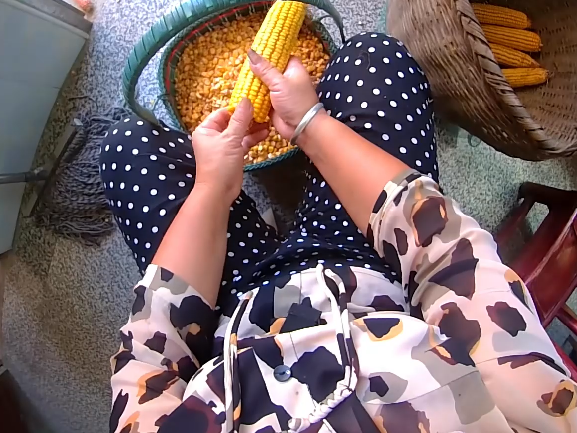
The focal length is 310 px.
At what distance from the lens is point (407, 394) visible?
0.145 m

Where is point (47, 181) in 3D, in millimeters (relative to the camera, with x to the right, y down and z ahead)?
(-650, -80, 638)

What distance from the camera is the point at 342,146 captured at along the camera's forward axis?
0.990 ft

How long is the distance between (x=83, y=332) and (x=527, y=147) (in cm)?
121.7

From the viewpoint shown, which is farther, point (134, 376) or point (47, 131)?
point (47, 131)

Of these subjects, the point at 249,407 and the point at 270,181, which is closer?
the point at 249,407

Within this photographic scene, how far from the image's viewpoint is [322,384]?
0.181m

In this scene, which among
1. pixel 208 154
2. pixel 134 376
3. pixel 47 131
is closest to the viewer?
pixel 134 376

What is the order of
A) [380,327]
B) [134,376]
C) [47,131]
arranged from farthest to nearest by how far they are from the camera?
1. [47,131]
2. [134,376]
3. [380,327]

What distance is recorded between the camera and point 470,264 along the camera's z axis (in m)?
0.223

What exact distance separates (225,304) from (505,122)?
44.4 cm

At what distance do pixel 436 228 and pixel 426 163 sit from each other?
109 millimetres

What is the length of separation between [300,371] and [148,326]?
15.5cm

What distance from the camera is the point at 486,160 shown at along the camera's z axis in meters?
0.732

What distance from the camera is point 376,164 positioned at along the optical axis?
291 millimetres

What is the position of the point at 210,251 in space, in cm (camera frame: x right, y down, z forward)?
(-8.2, 3.7, 31.7)

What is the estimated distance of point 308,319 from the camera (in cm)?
28.9

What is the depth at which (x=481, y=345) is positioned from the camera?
0.539ft

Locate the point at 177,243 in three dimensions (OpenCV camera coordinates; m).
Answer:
(-0.112, 0.029, 0.297)

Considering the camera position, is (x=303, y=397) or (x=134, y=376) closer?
(x=303, y=397)

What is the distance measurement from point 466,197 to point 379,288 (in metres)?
0.609

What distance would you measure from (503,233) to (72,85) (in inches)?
51.65

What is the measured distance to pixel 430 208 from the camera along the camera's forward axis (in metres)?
0.259
